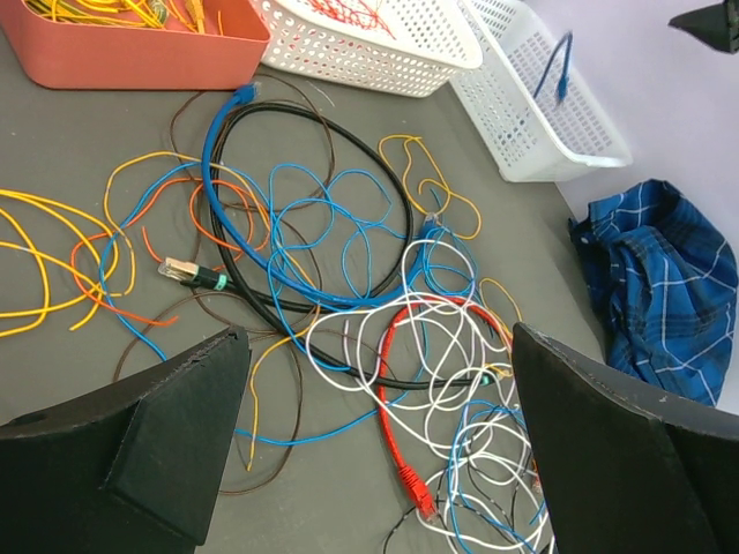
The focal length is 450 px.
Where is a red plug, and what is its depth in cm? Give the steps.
Pixel: (417, 489)
Edge pixels: (401, 468), (434, 514)
Apparent size = sqrt((434 - 401)^2 + (514 - 468)^2) = 57 px
Physical size ≈ 4.0 cm
Depth = focal length * physical size / apparent size = 450 * 4.0 / 57 = 31.6 cm
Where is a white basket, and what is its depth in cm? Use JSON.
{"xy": [537, 139], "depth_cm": 58.3}
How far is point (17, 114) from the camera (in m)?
0.30
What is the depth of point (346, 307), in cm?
37.8
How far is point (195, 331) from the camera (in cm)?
30.1
